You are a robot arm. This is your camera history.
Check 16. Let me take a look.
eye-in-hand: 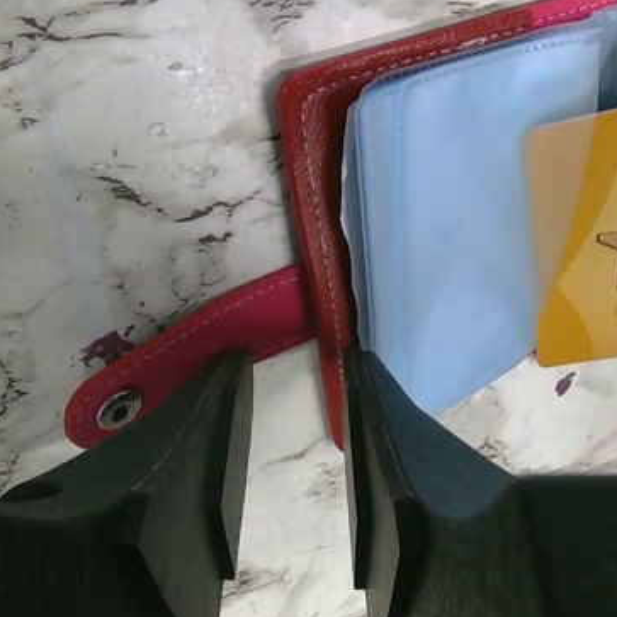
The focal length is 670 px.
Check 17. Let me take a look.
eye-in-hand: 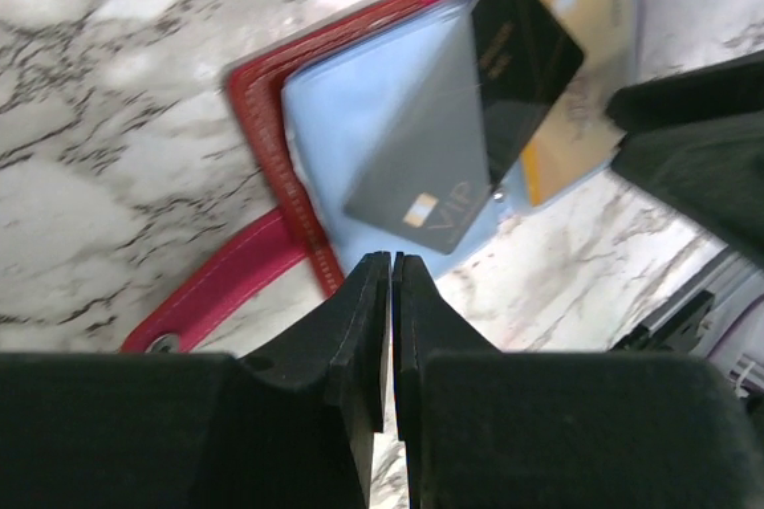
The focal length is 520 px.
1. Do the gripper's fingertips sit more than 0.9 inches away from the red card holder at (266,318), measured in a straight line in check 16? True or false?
False
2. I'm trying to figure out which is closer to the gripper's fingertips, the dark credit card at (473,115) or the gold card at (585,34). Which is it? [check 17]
The dark credit card
